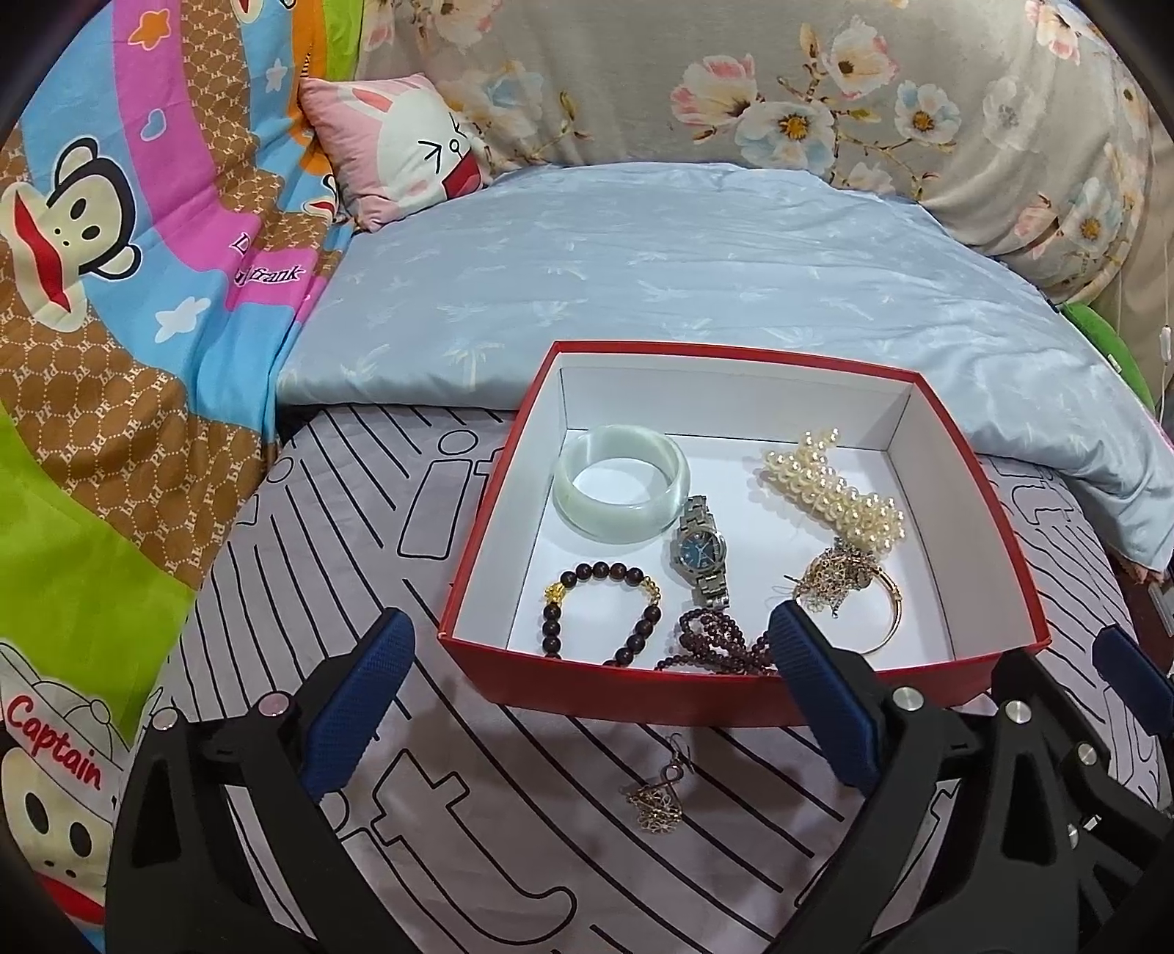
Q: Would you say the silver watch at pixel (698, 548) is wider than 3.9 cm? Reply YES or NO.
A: NO
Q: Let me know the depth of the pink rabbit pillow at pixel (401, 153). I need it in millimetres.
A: 595 mm
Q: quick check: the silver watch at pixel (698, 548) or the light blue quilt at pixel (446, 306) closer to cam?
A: the silver watch
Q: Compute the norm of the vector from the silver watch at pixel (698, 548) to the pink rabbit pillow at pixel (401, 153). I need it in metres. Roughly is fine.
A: 0.81 m
